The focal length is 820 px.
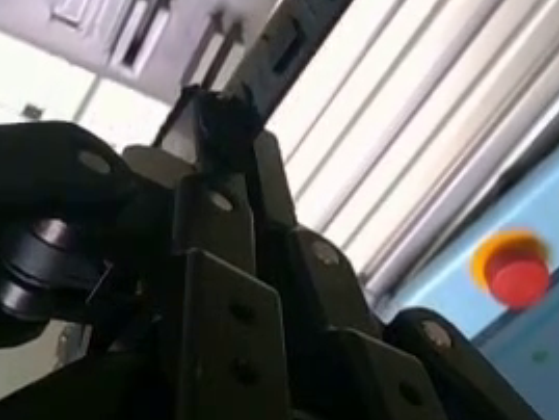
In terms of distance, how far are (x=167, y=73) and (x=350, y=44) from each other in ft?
0.285

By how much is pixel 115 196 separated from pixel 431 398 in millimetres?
46

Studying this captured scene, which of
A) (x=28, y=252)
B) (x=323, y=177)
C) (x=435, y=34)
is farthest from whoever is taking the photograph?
(x=323, y=177)

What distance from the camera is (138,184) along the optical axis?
0.117 m

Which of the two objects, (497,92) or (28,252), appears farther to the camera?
(497,92)

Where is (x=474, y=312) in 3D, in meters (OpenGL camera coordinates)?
(0.100, -0.053, -0.437)

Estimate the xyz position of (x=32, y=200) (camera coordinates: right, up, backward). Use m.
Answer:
(-0.030, 0.001, -0.097)

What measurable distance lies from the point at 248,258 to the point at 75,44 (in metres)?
0.280

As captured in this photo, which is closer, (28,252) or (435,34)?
(28,252)

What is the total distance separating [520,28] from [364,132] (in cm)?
8.7

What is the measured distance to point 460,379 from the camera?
0.356 ft

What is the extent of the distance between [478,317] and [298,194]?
0.371 feet

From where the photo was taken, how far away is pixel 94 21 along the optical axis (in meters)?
0.359

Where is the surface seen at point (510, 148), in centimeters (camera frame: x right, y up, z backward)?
(11.5, 3.1, -42.6)

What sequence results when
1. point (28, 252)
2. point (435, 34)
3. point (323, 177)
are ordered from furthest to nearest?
point (323, 177) > point (435, 34) > point (28, 252)

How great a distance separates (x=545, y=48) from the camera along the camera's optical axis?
40.1 centimetres

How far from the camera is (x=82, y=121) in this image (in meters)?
0.393

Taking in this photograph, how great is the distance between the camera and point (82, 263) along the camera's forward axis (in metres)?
0.106

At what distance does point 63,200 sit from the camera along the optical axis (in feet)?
0.328

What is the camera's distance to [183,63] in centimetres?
37.5

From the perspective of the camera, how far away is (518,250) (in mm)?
408
